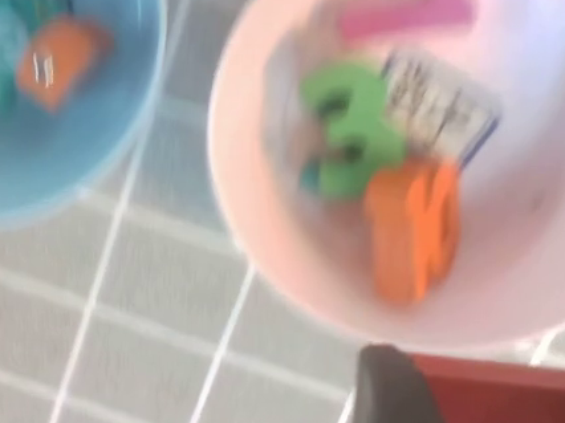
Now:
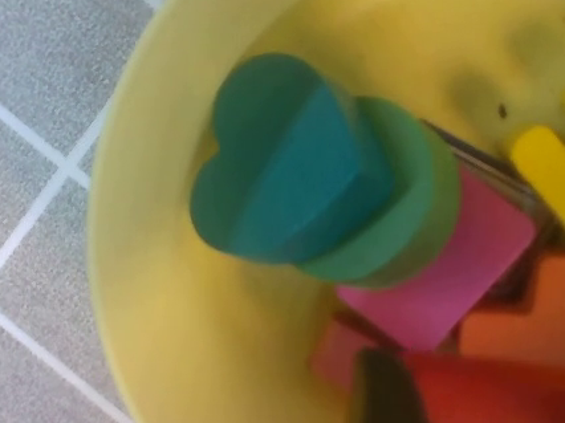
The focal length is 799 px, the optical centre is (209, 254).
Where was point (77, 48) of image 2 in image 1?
out of view
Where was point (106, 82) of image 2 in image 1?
out of view
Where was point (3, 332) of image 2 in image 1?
out of view
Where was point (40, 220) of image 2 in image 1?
out of view
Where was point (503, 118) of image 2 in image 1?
out of view
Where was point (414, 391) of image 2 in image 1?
on the gripper
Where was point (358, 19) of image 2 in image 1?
out of view
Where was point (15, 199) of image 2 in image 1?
out of view
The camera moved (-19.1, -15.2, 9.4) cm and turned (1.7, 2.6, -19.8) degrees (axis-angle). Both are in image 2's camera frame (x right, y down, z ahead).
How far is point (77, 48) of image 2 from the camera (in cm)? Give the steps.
Match in image 1: out of view, so can't triangulate
Depth ≈ 17.2 cm
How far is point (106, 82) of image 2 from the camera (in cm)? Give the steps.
Match in image 1: out of view, so can't triangulate
Depth ≈ 17.2 cm
